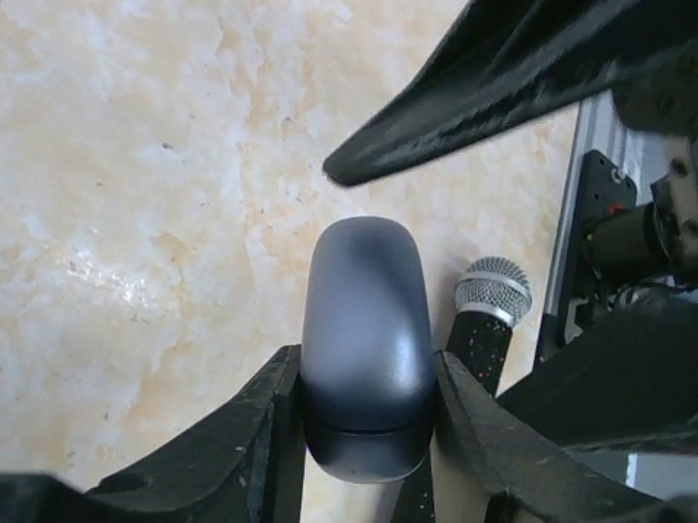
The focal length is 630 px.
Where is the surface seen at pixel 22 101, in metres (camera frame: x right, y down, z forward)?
(-0.159, -0.078, 0.314)

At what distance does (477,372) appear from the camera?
38.8cm

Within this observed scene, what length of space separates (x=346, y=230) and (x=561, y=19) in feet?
0.20

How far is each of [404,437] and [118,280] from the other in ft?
0.78

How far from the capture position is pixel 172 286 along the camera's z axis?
332 mm

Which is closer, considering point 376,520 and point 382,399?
point 382,399

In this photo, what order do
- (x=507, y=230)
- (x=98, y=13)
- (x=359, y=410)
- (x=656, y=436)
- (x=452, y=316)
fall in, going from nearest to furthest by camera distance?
(x=359, y=410)
(x=656, y=436)
(x=98, y=13)
(x=452, y=316)
(x=507, y=230)

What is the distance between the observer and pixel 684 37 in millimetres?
100

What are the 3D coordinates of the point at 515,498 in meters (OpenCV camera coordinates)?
(0.018, 0.025, 0.066)

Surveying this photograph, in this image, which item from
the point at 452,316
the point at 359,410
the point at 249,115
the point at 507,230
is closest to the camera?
the point at 359,410

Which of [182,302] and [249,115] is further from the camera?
[249,115]

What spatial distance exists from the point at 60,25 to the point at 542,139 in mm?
384

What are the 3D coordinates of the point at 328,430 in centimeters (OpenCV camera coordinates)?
(-0.4, 3.1, 11.6)

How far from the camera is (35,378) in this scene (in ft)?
0.94

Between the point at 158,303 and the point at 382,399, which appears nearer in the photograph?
the point at 382,399

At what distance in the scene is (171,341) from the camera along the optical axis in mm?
325

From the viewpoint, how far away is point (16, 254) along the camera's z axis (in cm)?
29.5

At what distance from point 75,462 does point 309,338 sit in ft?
0.71

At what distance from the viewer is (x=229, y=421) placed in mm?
97

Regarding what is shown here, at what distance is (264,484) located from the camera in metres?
0.08

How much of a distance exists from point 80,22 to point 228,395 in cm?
21.2

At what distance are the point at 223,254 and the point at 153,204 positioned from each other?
4.5 centimetres

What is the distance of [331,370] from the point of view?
11.4cm
